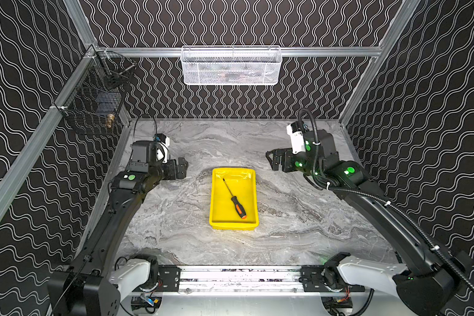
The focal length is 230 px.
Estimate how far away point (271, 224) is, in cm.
88.0
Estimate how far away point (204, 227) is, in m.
0.871
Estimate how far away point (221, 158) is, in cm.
107.7
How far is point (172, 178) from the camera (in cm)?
70.6
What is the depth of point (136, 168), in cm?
59.6
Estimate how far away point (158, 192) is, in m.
0.966
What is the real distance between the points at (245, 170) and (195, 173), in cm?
23.5
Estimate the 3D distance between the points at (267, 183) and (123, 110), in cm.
81.8
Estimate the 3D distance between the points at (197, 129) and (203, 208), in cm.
44.0
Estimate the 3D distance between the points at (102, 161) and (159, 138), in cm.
49.5
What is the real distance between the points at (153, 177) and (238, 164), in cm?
52.3
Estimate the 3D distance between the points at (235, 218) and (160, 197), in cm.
32.3
